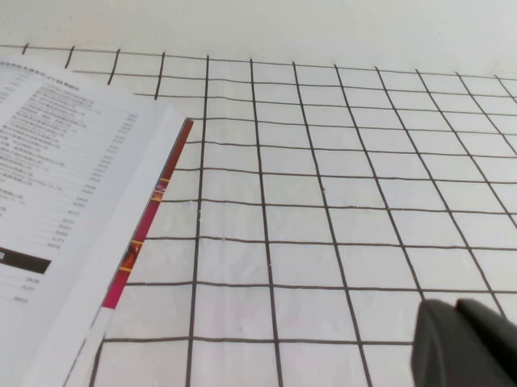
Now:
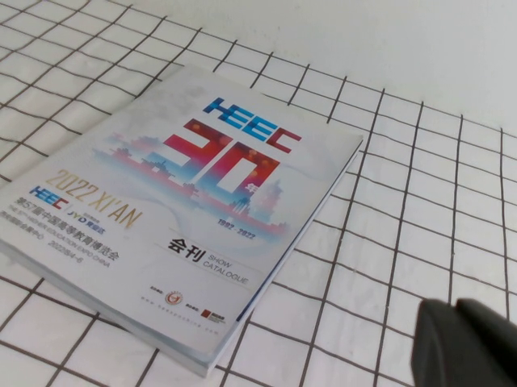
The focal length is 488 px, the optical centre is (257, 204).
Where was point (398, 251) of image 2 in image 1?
[266, 205]
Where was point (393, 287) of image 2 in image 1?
[270, 242]
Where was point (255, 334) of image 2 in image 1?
[115, 351]
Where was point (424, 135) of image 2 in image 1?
[262, 88]
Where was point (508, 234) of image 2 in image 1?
[371, 156]
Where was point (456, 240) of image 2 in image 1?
[322, 176]
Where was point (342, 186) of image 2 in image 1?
[187, 157]
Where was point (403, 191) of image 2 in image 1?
[255, 145]
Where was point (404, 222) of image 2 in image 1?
[264, 174]
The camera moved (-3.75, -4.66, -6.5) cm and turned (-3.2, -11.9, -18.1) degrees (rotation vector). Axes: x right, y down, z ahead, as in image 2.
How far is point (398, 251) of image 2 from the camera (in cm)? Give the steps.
In image 1: (266, 205)
Lens distortion: small
With the camera's turn undone = (266, 205) rotated by (3.2, 11.9, 18.1) degrees = (371, 197)
Disparity in y = 197 − 251 = -54 px
Pixels from centre = 197 − 204 = -7 px
Depth = (focal length × move down − pixels from centre × move ahead) / disparity = (488 × (-4.66) − (-7) × (-6.5)) / (-54) = (-2274.08 − 45.5) / (-54) = -2319.58 / (-54) = 43.0 cm
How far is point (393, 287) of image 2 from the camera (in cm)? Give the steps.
In image 1: (270, 242)
Lens distortion: small
With the camera's turn undone = (270, 242) rotated by (3.2, 11.9, 18.1) degrees = (363, 234)
Disparity in y = 234 − 287 = -53 px
Pixels from centre = 234 − 204 = 30 px
Depth = (focal length × move down − pixels from centre × move ahead) / disparity = (488 × (-4.66) − 30 × (-6.5)) / (-53) = (-2274.08 − (-195)) / (-53) = -2079.08 / (-53) = 39.2 cm
